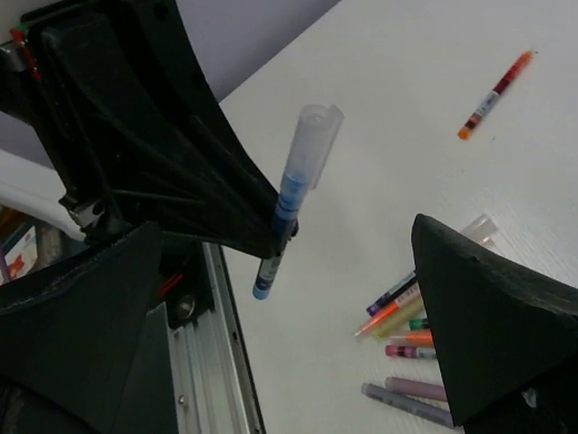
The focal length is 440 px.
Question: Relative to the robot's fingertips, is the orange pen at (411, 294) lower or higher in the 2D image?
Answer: lower

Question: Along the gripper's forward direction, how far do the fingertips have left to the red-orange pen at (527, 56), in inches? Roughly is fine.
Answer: about 12 inches

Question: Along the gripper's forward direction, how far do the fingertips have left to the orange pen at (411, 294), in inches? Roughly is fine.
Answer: about 3 inches

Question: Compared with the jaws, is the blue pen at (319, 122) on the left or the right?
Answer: right

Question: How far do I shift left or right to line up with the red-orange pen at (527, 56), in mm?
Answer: right by 244 millimeters

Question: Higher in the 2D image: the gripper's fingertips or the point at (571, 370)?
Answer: the gripper's fingertips

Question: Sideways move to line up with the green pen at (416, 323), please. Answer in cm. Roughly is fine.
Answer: right by 11 centimeters

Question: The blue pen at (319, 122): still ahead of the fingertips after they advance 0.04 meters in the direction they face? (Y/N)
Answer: N

